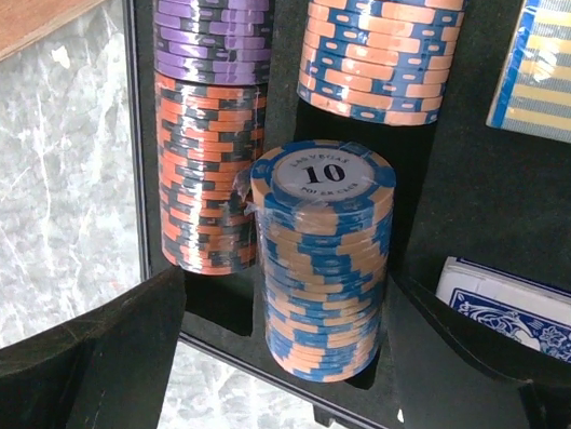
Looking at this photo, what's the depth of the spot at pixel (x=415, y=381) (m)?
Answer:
0.108
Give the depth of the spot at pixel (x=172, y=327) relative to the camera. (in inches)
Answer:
5.4
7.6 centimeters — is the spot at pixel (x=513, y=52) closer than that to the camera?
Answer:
nope
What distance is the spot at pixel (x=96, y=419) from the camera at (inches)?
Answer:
3.4
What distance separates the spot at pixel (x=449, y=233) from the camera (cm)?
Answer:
13.2
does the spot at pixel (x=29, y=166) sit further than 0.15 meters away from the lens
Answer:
yep
